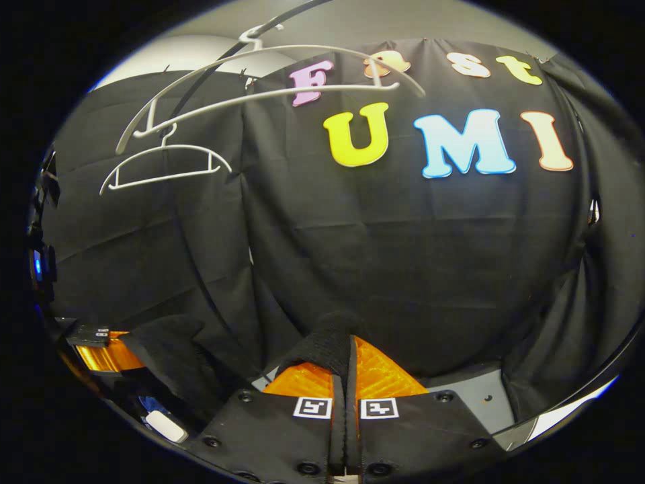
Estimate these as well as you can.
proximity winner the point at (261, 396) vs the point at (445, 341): The point at (261, 396).
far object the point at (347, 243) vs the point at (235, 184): The point at (235, 184).
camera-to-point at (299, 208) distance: 94.4 cm.
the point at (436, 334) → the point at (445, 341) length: 7.1 cm.
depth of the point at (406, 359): 84.5 cm.
